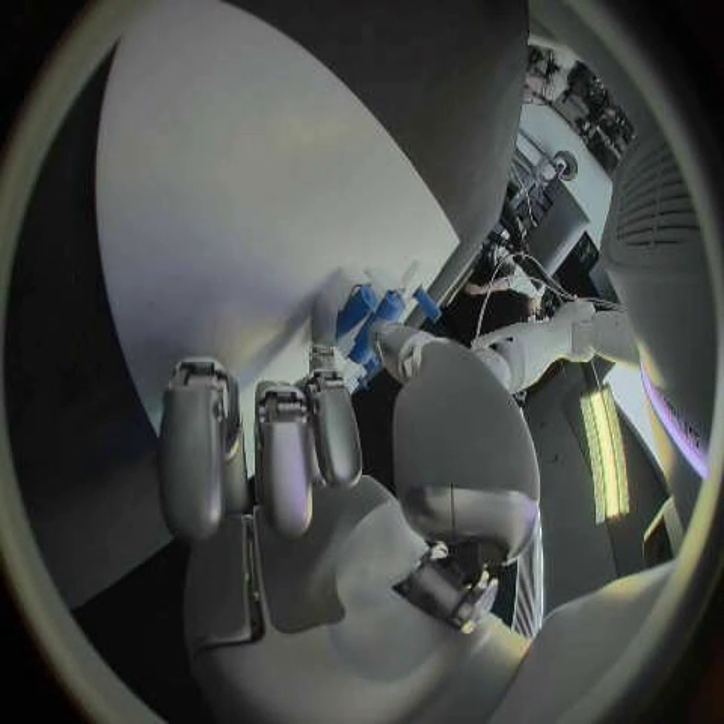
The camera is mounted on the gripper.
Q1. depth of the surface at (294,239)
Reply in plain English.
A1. The surface at (294,239) has a depth from the camera of 3.2 in.

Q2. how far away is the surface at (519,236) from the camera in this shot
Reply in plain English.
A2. The distance from the camera to the surface at (519,236) comes out to 20.7 in.

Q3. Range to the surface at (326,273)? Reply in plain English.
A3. Looking through the camera, the surface at (326,273) is about 4.4 in away.

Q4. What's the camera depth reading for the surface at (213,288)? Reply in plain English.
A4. Relative to the camera, the surface at (213,288) sits at a depth of 2.5 in.

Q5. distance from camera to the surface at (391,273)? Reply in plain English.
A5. The depth of the surface at (391,273) is 7.0 in.

